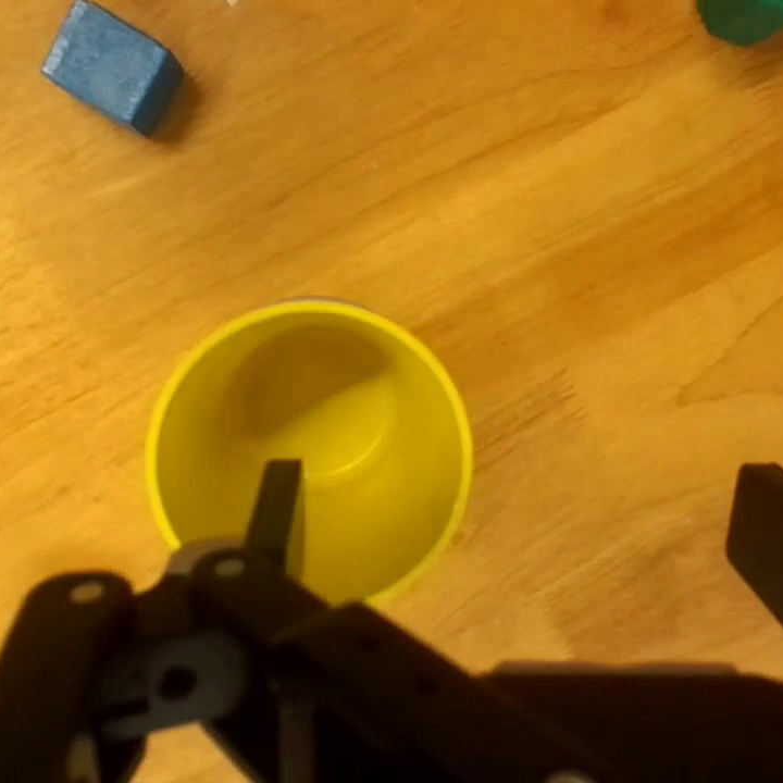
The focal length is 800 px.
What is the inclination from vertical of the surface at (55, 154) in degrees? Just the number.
90
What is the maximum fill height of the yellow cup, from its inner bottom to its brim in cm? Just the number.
10.0
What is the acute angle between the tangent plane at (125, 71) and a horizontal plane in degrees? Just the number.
0
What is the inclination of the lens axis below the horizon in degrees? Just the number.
81
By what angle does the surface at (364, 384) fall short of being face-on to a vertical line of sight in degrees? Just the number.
3
